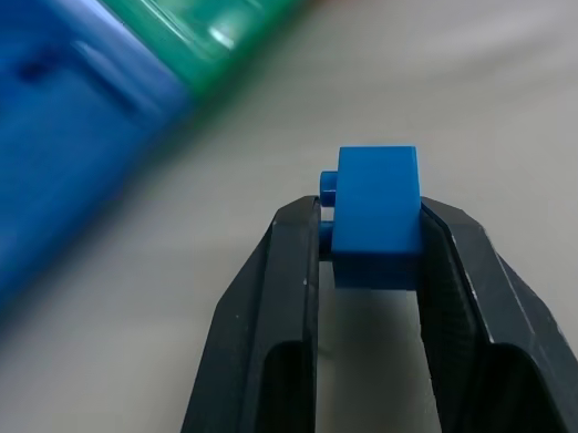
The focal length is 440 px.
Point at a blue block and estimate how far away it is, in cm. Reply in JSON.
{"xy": [373, 188], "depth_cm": 9.2}
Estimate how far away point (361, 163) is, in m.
0.10
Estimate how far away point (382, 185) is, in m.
0.09
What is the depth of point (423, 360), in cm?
8.4
